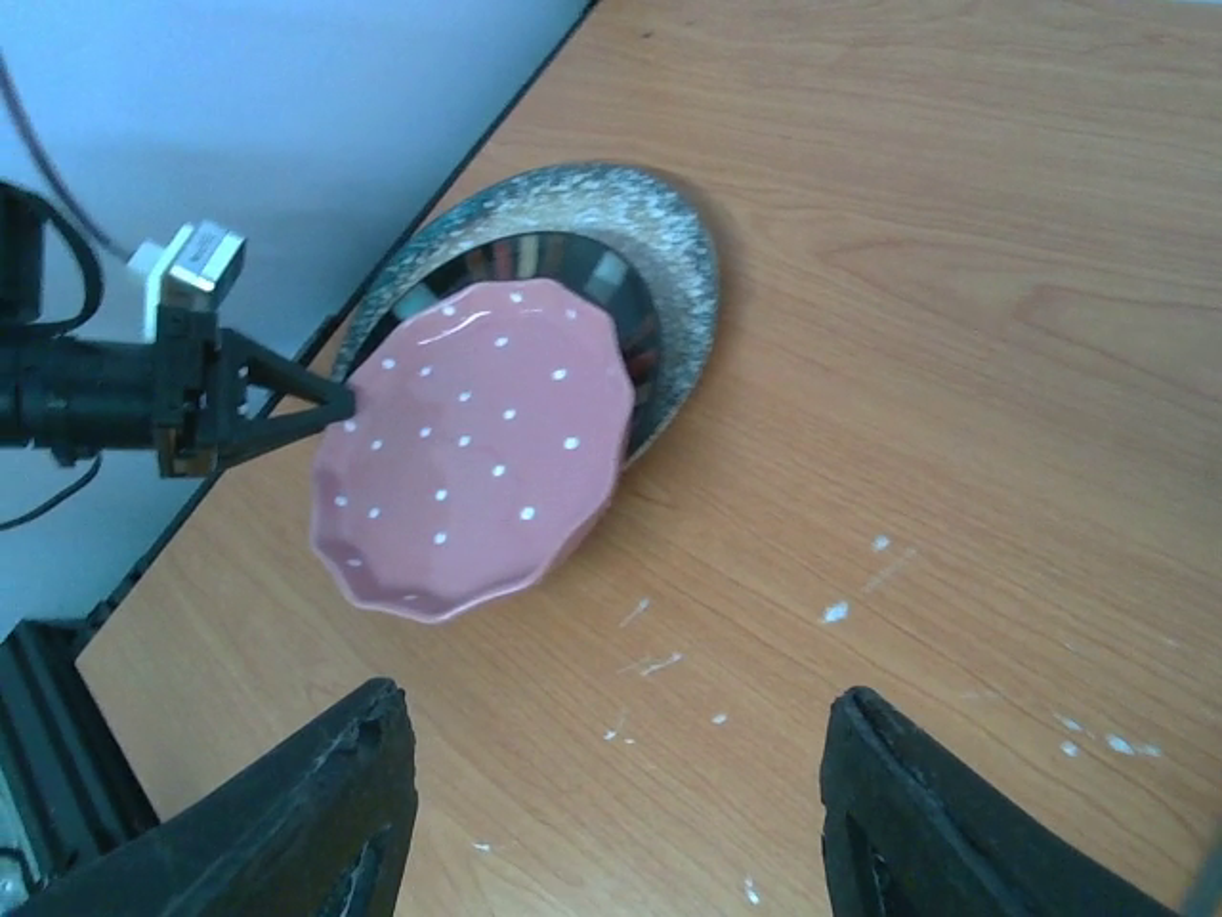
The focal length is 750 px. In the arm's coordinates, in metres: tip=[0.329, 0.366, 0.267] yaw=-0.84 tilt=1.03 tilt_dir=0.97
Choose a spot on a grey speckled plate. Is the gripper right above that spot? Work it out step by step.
Grey speckled plate: at (617, 205)
Where the gripper would land: (858, 812)
Offset right in the picture ≈ -0.095 m
Offset up in the picture ≈ 0.358 m
Picture right, in the arm's axes = (cos(yaw), sin(yaw)) = (cos(-0.84), sin(-0.84)) = (0.667, -0.745)
Picture up, in the arm's axes = (-sin(yaw), cos(yaw)) = (0.745, 0.667)
Move = offset right × picture right + offset up × picture up = -0.095 × (0.667, -0.745) + 0.358 × (0.745, 0.667) = (0.203, 0.310) m
New position = tip + move = (0.329, 0.366) + (0.203, 0.310) = (0.532, 0.676) m
Length of the move = √(0.203² + 0.310²) = 0.371 m
Lined up (within 0.02 m)? 0.371 ≥ 0.02, so no
